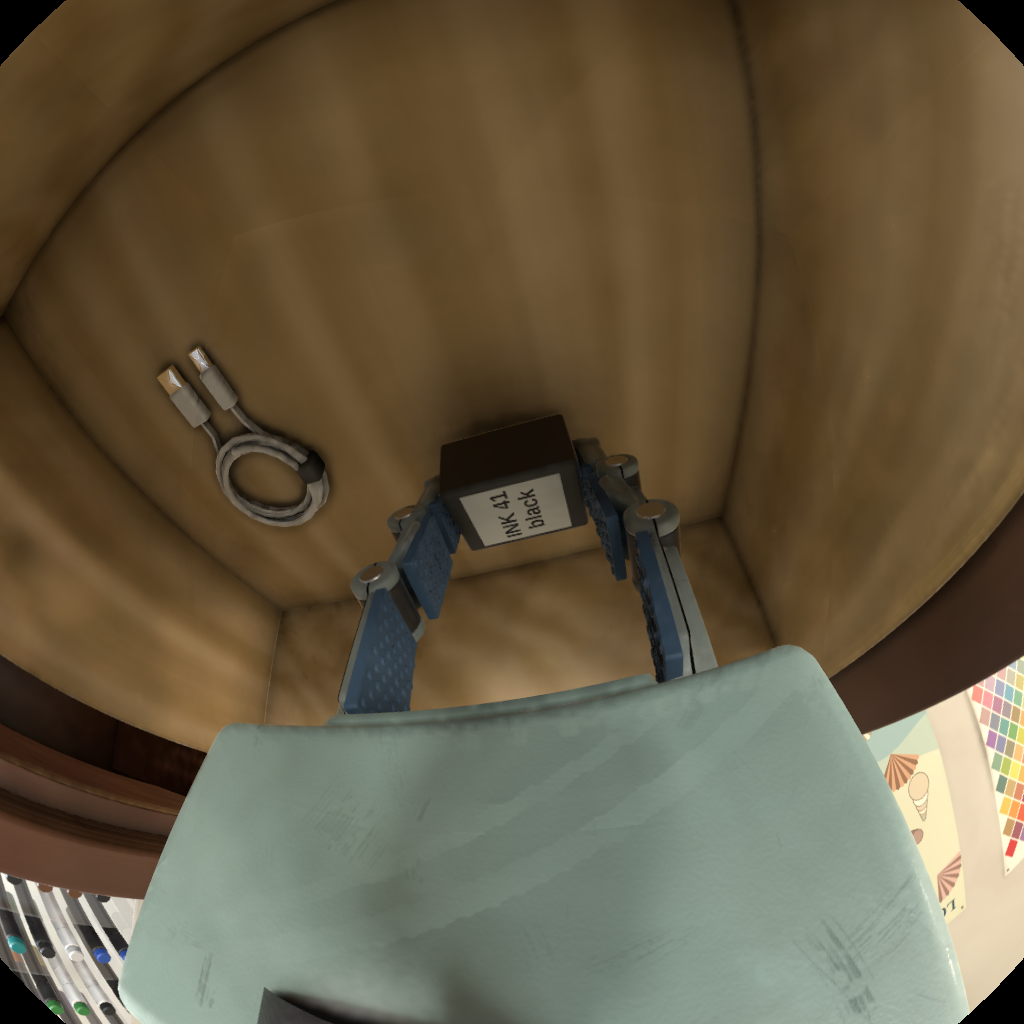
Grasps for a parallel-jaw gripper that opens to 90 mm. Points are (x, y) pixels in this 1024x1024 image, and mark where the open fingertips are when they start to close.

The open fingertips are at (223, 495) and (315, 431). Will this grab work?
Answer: Yes

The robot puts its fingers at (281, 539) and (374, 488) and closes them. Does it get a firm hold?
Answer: No

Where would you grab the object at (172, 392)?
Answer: [[213, 489], [286, 413]]

